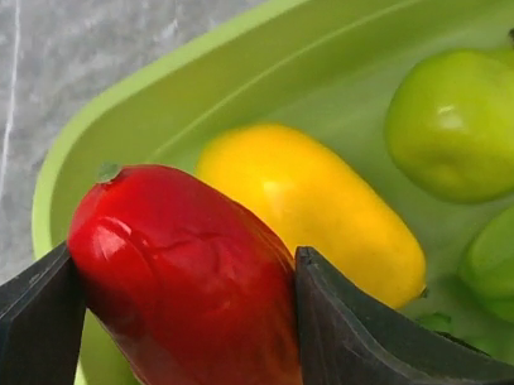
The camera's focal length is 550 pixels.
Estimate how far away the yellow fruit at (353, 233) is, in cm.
25.0
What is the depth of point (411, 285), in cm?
23.7
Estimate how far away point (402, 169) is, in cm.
26.6
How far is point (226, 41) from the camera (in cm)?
23.3
